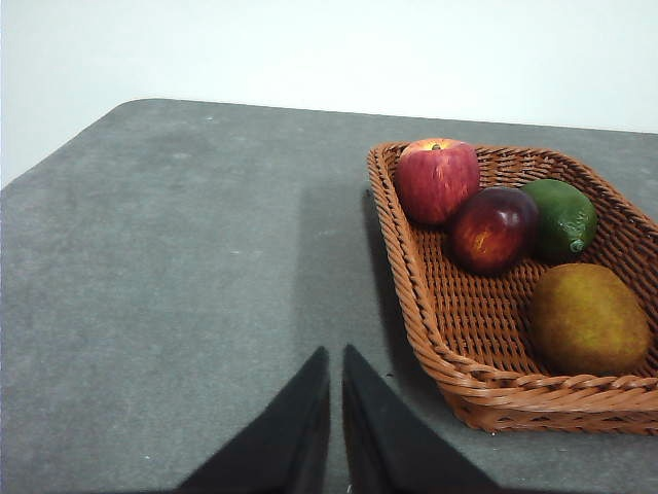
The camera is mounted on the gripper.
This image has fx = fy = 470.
[request] What's the straight distance from the small green fruit located at (560,218) over to the red apple located at (437,180) in centimeters? A rough figure will do.
[reply] 9 centimeters
[request] distance from camera to the small green fruit located at (560,218) in centimeters? A rough figure will do.
[reply] 34 centimeters
[request] Determine whether the golden oval fruit located at (588,320) or the dark red fruit located at (492,230) is closer to the camera.
[reply] The golden oval fruit
[request] Compute the depth of the red apple located at (437,180) in camera coordinates. Measure in centimeters. A rough figure will do.
[reply] 36 centimeters
[request] I'd like the distance from the camera to pixel (416,244). Measure in centimeters. A rough figure will do.
[reply] 38 centimeters
[request] Relative to the camera, is the brown wicker basket located at (452,360) farther off than pixel (158,374)? (yes/no)
[reply] No
